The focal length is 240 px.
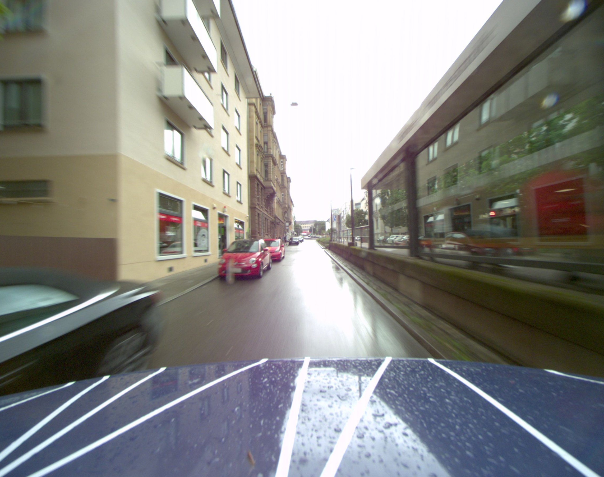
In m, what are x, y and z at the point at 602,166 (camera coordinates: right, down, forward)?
(2.30, -0.55, 1.78)

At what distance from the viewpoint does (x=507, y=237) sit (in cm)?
284

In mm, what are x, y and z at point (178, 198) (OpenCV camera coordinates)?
(-5263, -1715, 10423)

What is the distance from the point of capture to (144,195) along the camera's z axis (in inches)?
327

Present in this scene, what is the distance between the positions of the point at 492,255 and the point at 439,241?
116 centimetres

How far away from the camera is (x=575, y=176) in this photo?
2.17 meters

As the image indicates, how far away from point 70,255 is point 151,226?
3.00 meters

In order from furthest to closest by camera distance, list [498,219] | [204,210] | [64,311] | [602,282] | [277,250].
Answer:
1. [277,250]
2. [204,210]
3. [498,219]
4. [64,311]
5. [602,282]

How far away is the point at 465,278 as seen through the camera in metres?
3.83

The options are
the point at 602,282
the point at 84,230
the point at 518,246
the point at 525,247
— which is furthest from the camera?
the point at 84,230

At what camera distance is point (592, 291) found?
6.00 ft

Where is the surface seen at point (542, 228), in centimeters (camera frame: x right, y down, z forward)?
(233, -9, 227)

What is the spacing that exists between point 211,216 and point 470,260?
12960 millimetres

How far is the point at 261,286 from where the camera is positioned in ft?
27.3

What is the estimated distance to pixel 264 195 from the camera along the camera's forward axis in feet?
99.8

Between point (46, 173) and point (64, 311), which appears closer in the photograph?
point (64, 311)

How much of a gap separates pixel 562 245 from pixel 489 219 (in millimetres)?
1282

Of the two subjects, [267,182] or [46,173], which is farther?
[267,182]

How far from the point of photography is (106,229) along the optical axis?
7084 millimetres

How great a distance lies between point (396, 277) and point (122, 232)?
779cm

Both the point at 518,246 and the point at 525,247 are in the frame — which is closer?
the point at 525,247

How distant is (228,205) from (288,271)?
8.02 meters

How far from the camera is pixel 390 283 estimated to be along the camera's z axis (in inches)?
248
